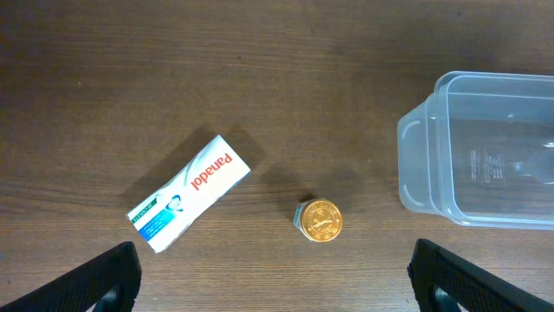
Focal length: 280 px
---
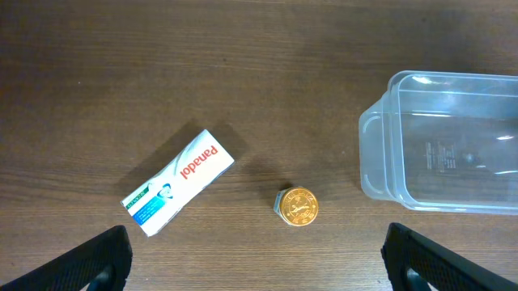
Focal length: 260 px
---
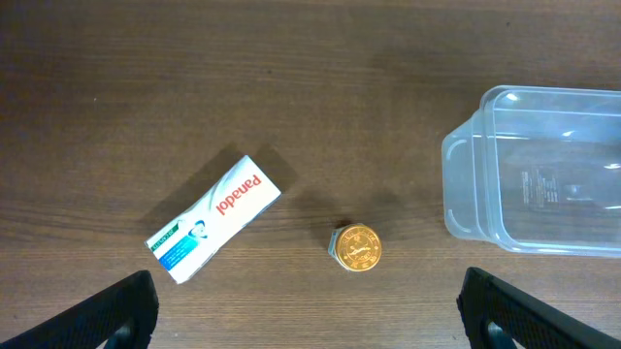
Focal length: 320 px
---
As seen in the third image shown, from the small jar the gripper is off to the left.
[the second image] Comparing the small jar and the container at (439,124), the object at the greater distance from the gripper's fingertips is the container.
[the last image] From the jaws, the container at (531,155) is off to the right as seen in the photo.
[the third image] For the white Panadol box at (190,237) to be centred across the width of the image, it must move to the right.
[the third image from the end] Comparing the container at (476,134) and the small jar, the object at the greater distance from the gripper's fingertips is the container.
